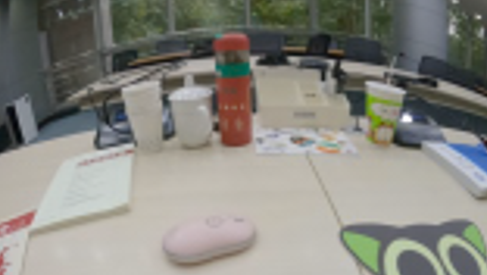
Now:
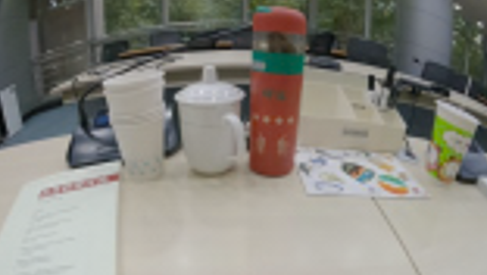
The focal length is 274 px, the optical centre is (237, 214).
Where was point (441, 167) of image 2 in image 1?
[374, 132]
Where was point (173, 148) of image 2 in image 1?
[170, 133]
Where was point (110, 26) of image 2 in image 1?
[118, 35]
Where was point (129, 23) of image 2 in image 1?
[137, 32]
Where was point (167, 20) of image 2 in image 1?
[173, 28]
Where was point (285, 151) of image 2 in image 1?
[242, 128]
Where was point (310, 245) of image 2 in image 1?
[249, 180]
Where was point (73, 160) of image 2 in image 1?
[99, 143]
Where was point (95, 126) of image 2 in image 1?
[115, 121]
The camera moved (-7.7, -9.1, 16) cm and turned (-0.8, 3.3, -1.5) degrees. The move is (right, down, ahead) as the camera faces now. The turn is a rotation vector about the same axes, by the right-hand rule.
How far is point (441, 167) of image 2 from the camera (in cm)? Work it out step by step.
Match in image 1: (374, 132)
Lens distortion: too large to triangulate
Estimated depth: about 35.5 cm
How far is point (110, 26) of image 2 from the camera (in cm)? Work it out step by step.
Match in image 1: (118, 35)
Lens distortion: too large to triangulate
Estimated depth: about 361.7 cm
